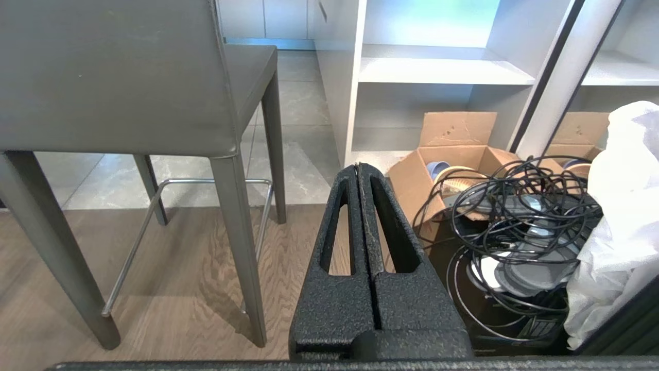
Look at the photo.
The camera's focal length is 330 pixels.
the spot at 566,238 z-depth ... 25.8 inches
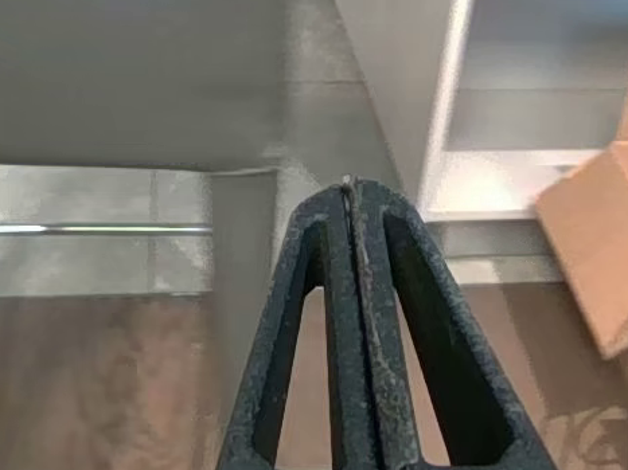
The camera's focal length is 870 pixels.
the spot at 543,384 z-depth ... 42.6 inches
